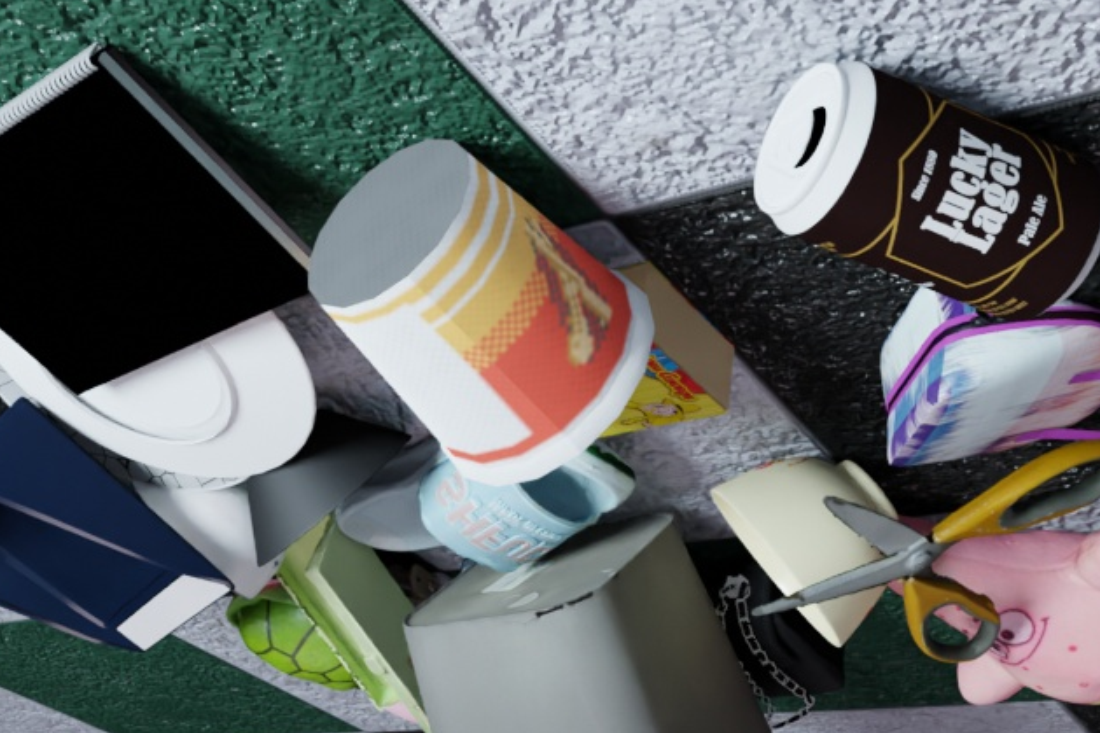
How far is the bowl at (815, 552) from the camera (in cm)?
94.1
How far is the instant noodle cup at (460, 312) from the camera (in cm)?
74.4
